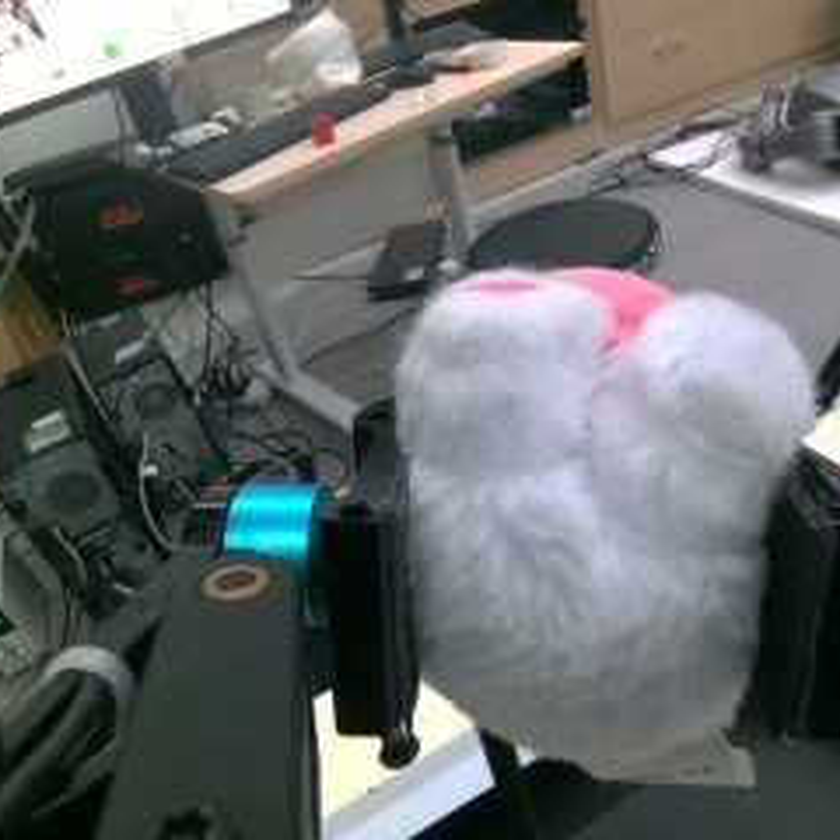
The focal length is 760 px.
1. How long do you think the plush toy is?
roughly 5.8 cm
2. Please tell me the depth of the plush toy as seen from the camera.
roughly 7.9 cm
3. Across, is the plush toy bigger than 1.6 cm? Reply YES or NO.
YES
